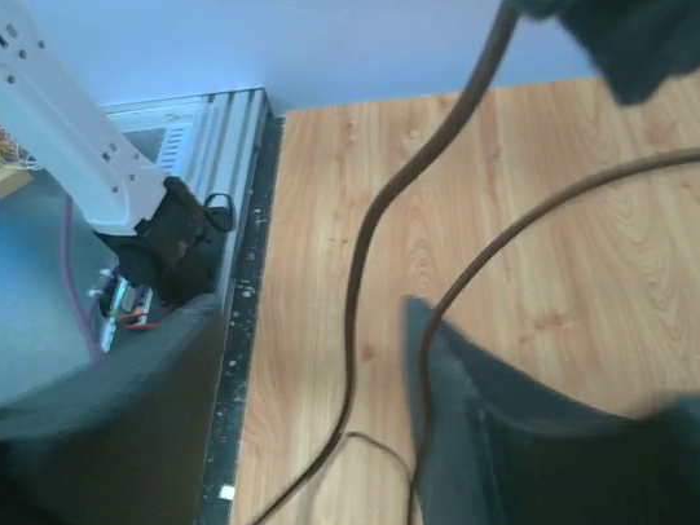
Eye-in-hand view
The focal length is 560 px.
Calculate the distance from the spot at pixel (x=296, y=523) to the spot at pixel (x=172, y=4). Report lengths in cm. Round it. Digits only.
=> 58
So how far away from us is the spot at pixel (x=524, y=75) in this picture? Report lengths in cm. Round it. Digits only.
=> 70
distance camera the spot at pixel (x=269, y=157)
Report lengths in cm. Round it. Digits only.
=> 70
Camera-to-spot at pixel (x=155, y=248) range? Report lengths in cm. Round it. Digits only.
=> 48
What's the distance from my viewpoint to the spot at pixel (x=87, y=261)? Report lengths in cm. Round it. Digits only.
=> 64
